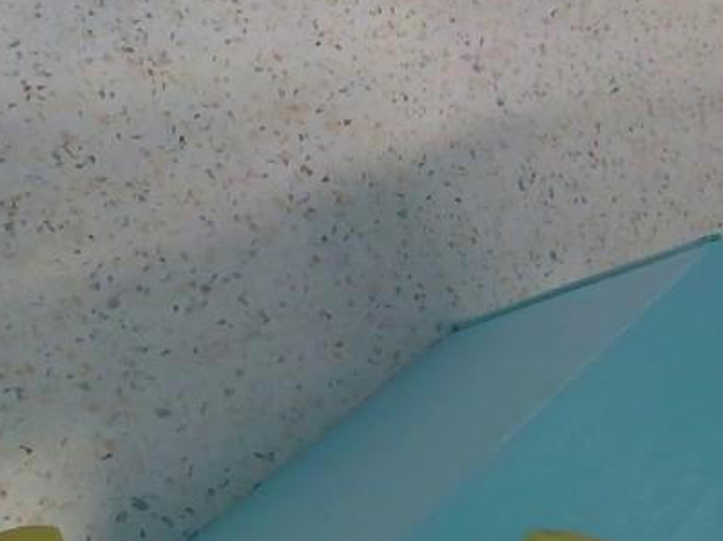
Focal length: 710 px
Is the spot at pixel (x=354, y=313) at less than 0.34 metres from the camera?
yes
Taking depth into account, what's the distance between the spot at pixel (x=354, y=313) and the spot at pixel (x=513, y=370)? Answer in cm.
7.3 centimetres
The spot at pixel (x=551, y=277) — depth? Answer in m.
0.293 metres
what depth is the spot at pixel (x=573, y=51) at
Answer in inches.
13.4 inches
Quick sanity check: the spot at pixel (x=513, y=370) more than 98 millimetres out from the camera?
yes
